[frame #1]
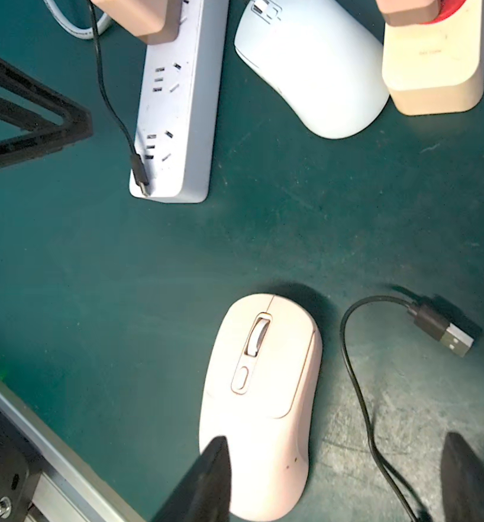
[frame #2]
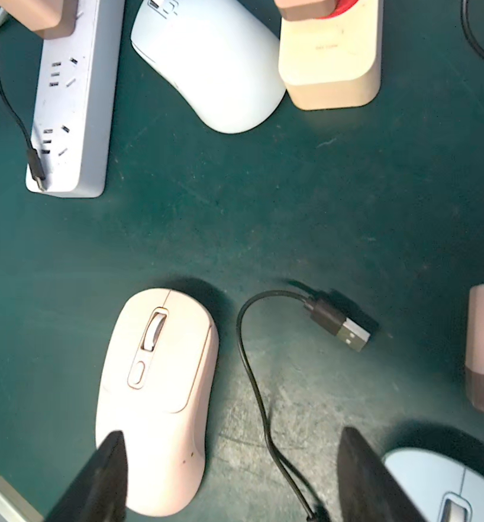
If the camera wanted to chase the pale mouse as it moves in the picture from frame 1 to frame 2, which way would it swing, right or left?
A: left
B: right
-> A
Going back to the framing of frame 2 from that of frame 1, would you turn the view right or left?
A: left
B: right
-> B
